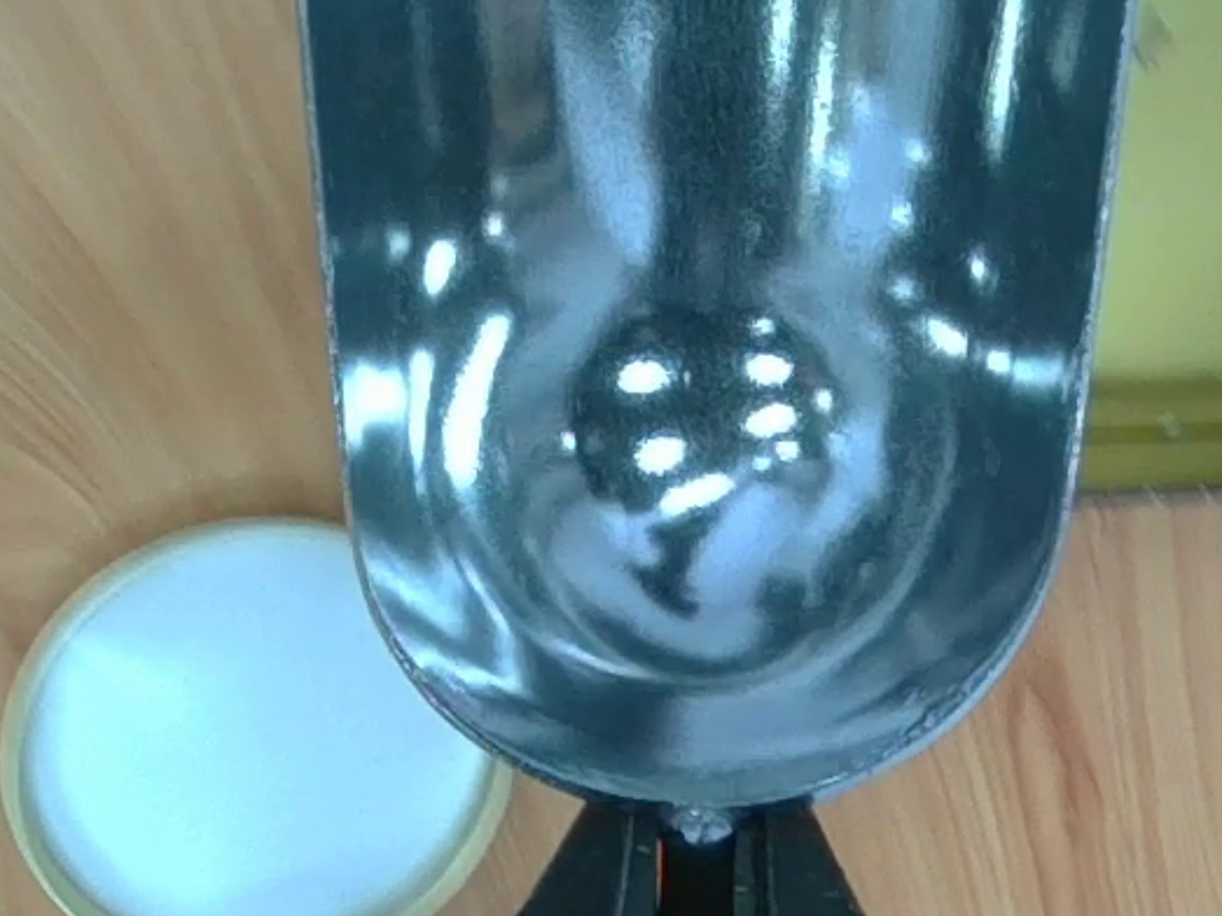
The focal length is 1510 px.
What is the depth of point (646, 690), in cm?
11.3
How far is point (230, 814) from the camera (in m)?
0.269
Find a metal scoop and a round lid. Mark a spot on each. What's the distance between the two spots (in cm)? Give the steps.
Metal scoop: pixel (713, 45), depth ≈ 10.3 cm
Round lid: pixel (246, 793), depth ≈ 26.9 cm
Difference in the image plane ≈ 10.5 cm
Depth difference = 26.9 - 10.3 = 16.6 cm
Total distance = √(difference in the image plane² + depth difference²) = √(10.5² + 16.6²) = 19.6 cm
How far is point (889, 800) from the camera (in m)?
0.333
